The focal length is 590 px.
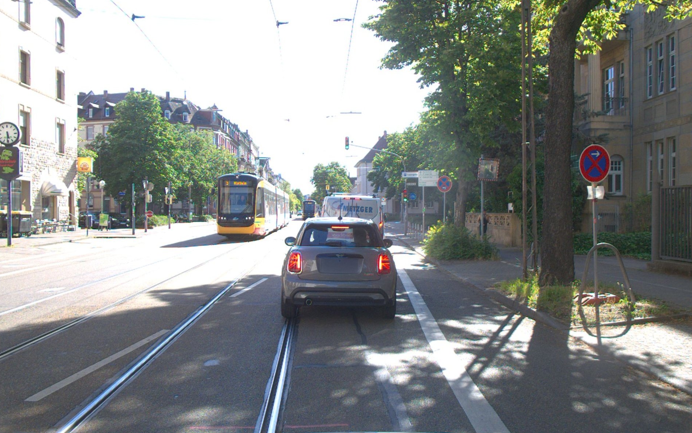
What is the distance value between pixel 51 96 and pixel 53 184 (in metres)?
5.69

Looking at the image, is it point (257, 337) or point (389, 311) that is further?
point (389, 311)

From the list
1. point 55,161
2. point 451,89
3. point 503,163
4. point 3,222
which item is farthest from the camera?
point 55,161

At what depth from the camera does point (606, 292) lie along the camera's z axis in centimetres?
980

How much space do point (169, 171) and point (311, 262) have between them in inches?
2196

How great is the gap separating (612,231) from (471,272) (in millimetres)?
8456

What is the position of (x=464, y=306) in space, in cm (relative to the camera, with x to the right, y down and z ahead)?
(208, 150, 1039)

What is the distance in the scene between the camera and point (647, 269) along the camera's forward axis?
15233 mm

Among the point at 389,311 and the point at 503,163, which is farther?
the point at 503,163

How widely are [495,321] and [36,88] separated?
121 feet

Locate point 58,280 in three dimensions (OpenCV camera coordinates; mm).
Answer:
(-6748, 1422, 13893)

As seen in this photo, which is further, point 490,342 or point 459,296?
point 459,296

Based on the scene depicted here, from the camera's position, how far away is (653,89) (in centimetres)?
2541

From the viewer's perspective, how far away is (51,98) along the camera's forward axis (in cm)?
3916

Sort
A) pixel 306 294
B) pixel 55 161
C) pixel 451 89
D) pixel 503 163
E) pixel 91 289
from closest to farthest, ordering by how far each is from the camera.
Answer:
pixel 306 294 < pixel 91 289 < pixel 451 89 < pixel 503 163 < pixel 55 161

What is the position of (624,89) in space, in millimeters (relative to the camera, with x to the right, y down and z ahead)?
(13167, -5706, 27817)

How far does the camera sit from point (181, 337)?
729cm

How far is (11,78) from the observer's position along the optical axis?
34.1m

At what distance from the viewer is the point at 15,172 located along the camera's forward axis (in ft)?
84.3

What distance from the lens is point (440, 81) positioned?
19.2 meters

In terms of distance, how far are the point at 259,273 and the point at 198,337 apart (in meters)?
7.55

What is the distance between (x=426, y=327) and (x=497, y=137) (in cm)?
1820

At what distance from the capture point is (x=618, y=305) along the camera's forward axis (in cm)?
930
